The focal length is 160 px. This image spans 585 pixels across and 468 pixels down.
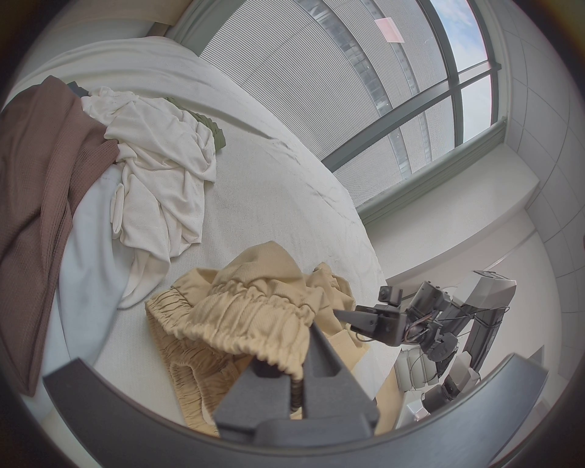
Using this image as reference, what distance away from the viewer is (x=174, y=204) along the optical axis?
15.1 cm

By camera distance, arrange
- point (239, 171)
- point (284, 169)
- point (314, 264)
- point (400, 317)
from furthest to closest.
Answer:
point (284, 169), point (314, 264), point (239, 171), point (400, 317)

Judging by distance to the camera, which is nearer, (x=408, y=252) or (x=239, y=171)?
(x=239, y=171)

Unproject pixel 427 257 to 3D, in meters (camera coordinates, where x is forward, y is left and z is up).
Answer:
(1.519, -1.601, -0.280)

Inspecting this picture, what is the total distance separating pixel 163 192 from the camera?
0.453ft

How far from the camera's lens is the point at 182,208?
6.32 inches

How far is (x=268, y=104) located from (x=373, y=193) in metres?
1.48

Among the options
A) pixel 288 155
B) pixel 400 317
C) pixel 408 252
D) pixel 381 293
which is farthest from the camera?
pixel 408 252

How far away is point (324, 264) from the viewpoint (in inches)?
14.43

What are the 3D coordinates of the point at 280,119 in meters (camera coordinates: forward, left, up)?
(1.041, 0.098, 0.874)

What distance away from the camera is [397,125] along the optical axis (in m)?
1.04

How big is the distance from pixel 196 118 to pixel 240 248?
0.855 feet

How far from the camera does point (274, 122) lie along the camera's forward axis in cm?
75.3

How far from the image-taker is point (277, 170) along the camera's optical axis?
472mm

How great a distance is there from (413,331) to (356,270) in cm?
38.8

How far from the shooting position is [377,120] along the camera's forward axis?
3.688 feet

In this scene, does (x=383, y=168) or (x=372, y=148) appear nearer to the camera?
(x=372, y=148)

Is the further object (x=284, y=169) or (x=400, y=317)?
(x=284, y=169)

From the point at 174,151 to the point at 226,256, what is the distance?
0.503 ft

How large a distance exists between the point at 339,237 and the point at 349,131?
45.63 inches

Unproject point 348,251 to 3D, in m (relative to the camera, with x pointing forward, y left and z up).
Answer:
(0.619, -0.224, -0.068)

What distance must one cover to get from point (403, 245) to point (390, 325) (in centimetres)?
199.4

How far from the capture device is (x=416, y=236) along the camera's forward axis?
164.5 cm
